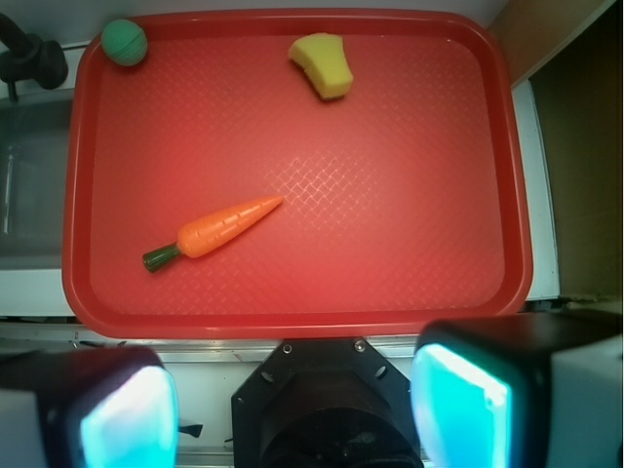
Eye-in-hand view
The distance between the lens and the toy carrot at (217, 229) is twenty-seven centimetres.
To grasp the green dimpled ball at (124, 42), the gripper must open about four centimetres.
